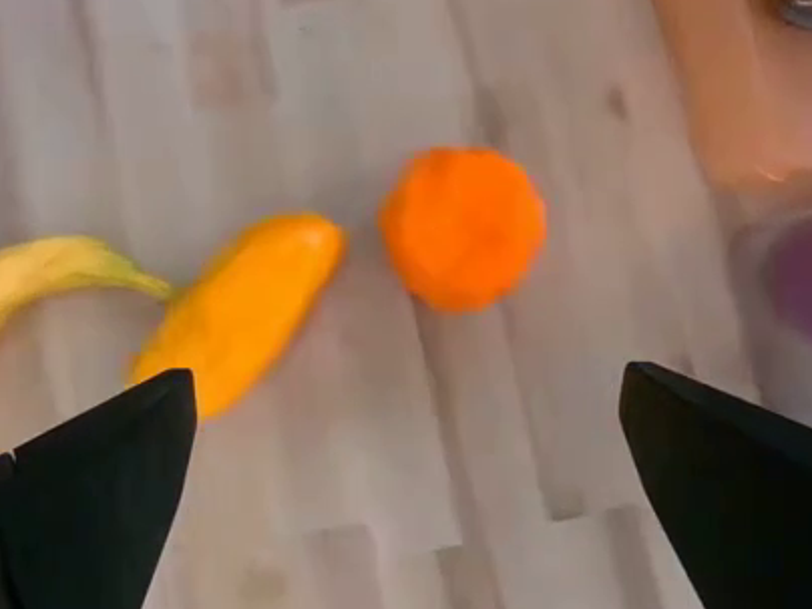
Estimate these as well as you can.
1. If the orange seen at (461, 216) marks the destination, how far should the yellow banana seen at (37, 268) travel left/right, up/down and forward/back as the camera sees it?
A: 18.6 centimetres left, 2.1 centimetres up, 1.5 centimetres back B: 18.6 centimetres right, 2.1 centimetres up, 1.5 centimetres back C: 18.6 centimetres right, 2.1 centimetres down, 1.5 centimetres back D: 18.6 centimetres left, 2.1 centimetres down, 1.5 centimetres back
B
2. Is the orange seen at (461, 216) less than 3 centimetres wide?
A: Yes B: No
B
